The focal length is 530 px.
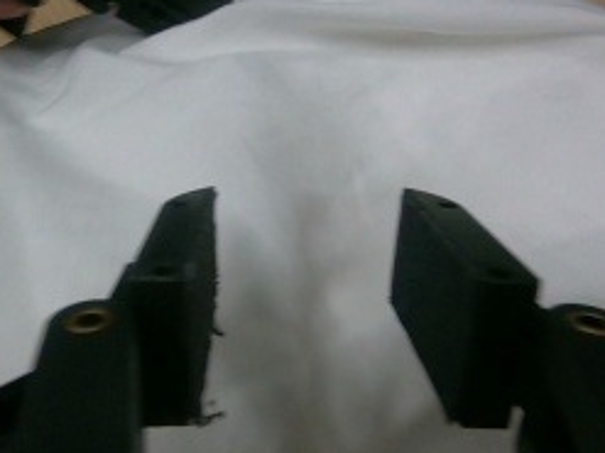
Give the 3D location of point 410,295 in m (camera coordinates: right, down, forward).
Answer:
(0.018, 0.012, 0.094)

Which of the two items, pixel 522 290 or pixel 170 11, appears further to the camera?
pixel 170 11

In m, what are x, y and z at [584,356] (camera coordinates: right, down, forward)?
(0.032, 0.015, 0.065)

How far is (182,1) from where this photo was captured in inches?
7.22

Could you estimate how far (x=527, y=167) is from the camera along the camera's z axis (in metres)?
0.14

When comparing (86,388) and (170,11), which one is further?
(170,11)

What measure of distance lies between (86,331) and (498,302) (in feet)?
0.17

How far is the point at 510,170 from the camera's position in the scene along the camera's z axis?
5.60 inches

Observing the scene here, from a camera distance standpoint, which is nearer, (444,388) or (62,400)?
(62,400)

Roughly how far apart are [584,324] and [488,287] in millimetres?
13

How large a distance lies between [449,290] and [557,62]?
102mm

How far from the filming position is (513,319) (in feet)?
0.24

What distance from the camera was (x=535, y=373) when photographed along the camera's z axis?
0.234ft

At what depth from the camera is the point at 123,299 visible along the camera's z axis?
2.80 inches

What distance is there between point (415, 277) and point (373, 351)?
38 mm

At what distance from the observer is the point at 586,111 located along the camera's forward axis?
5.69 inches

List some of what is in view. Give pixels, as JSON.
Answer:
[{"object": "white cloth", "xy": [420, 101]}]

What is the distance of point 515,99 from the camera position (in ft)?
0.48
